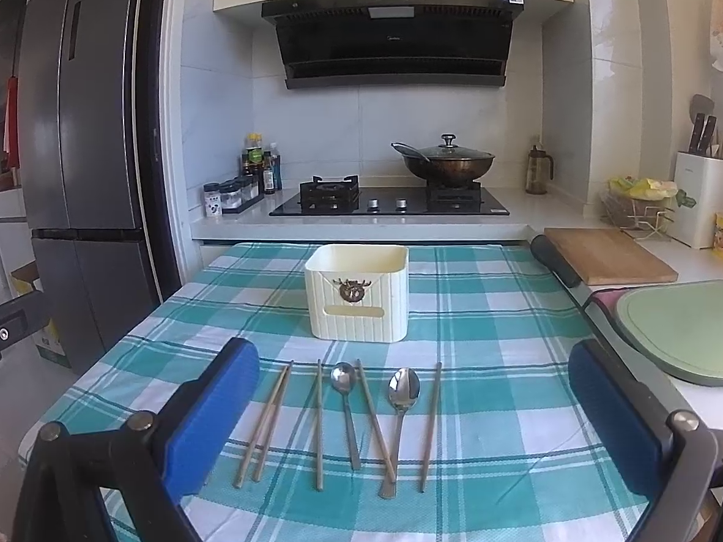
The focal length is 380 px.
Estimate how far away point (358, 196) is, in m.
1.38
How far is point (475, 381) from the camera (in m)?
0.49
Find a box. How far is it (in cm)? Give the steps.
Position in the image: (355, 284)
Opposite edges: (307, 293), (408, 293)
Size in the image = 408 - 307 = 101 px
Actual size: about 15.9 cm
Distance = focal length * actual size / size in the image = 380 * 15.9 / 101 = 59.8 cm
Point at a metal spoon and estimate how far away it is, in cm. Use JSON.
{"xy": [403, 389], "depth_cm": 45.8}
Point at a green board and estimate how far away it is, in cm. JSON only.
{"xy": [712, 331], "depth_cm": 42.0}
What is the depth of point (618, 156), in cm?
106.5
